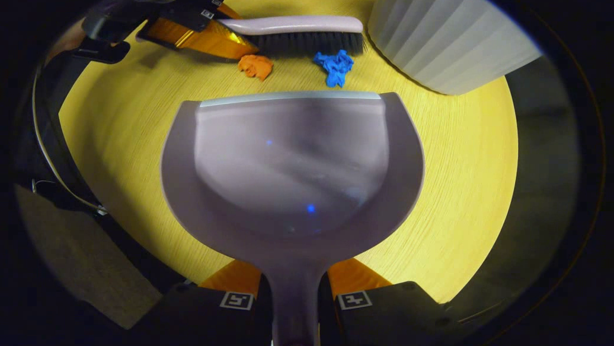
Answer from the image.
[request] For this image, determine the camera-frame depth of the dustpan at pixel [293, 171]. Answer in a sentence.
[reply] In camera coordinates, the dustpan at pixel [293, 171] has a depth of 16.1 cm.
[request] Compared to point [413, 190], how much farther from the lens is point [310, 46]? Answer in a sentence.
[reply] Compared with point [413, 190], point [310, 46] is farther from the lens by 3.8 cm.
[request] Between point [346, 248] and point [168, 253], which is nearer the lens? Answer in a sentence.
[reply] Weighing point [168, 253] against point [346, 248] for camera distance, the nearer is point [346, 248].
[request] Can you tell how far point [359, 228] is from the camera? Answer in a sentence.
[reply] In camera coordinates, point [359, 228] has a depth of 13.9 cm.
